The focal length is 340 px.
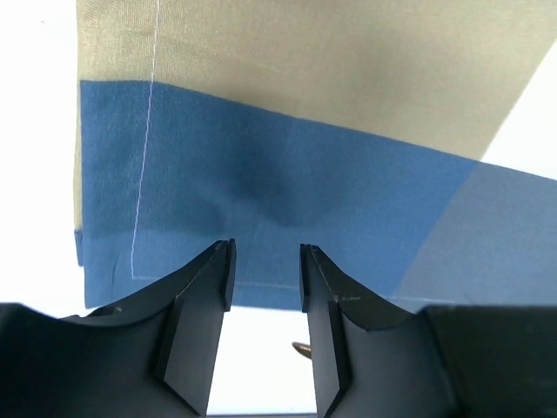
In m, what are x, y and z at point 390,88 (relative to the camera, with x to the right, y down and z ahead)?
(0.040, -0.045, 0.123)

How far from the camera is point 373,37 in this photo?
112 mm

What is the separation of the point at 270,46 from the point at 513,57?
8.7 cm

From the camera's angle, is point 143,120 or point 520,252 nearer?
point 143,120

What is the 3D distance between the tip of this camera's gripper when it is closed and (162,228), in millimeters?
46

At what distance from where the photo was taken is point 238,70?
0.372ft

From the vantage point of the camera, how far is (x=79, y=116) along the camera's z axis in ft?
0.387

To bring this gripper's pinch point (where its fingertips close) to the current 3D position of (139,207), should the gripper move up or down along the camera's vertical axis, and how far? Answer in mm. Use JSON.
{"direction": "up", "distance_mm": 18}

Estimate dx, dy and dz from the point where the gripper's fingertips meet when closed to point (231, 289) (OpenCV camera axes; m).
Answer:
(-0.015, 0.018, 0.003)

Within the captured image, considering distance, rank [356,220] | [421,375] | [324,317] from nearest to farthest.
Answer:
[421,375], [324,317], [356,220]

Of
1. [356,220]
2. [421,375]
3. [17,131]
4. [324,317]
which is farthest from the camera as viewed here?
[356,220]

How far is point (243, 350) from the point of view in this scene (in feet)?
0.729

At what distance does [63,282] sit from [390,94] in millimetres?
171

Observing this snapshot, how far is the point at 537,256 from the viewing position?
19.3cm

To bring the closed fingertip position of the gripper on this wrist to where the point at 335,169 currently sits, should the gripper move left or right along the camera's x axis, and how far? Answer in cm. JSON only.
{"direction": "right", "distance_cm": 2.9}

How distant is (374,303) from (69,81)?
0.116 metres

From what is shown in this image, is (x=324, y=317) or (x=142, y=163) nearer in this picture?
(x=324, y=317)

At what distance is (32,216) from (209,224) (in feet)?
0.240

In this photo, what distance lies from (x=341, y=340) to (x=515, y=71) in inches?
4.82

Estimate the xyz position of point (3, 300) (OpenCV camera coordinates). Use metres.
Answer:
(-0.138, 0.045, 0.170)

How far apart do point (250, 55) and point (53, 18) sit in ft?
0.192

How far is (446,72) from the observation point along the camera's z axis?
12.1 cm

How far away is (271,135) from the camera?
129 mm

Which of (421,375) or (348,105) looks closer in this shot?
(421,375)

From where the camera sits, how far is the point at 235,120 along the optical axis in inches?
4.86

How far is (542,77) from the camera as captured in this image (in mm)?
126

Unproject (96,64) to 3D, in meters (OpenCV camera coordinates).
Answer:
(-0.058, -0.047, 0.108)
